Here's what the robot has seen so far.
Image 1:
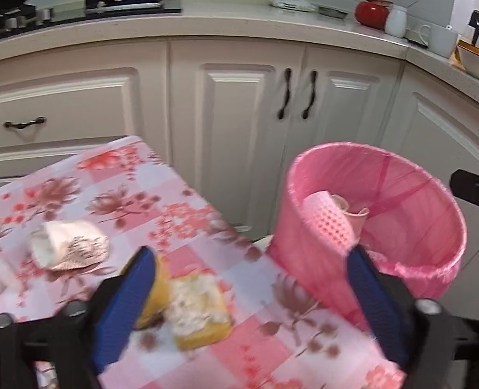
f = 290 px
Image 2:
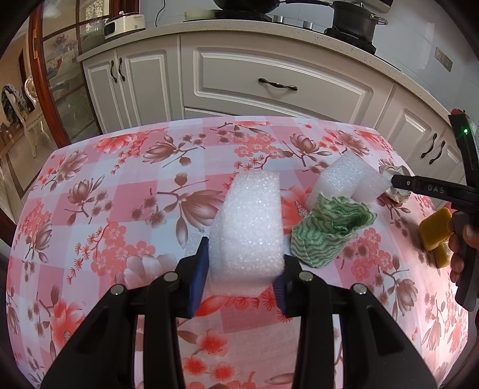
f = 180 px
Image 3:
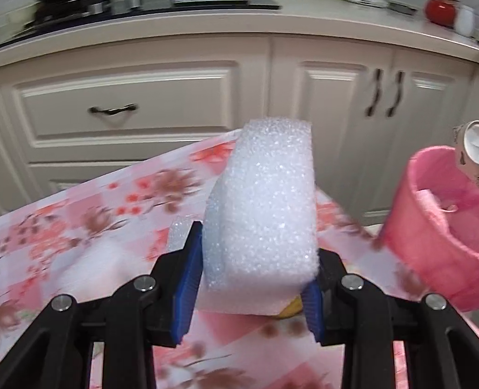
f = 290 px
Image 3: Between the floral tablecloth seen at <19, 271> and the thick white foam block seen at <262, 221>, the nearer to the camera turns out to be the thick white foam block.
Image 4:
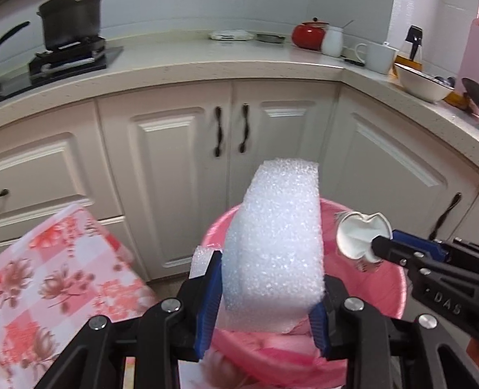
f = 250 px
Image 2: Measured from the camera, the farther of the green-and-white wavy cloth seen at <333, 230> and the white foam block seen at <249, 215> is the green-and-white wavy cloth.
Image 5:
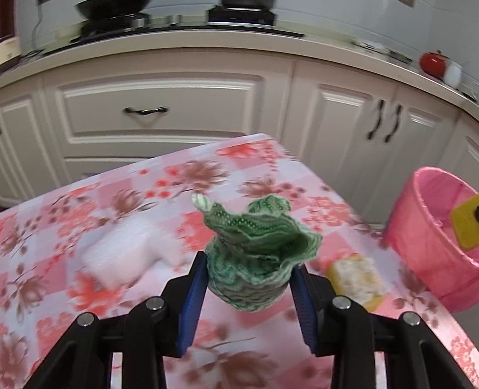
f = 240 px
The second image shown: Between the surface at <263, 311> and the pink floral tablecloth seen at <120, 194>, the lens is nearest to the surface at <263, 311>.
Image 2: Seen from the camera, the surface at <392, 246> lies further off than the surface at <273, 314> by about 41 mm.
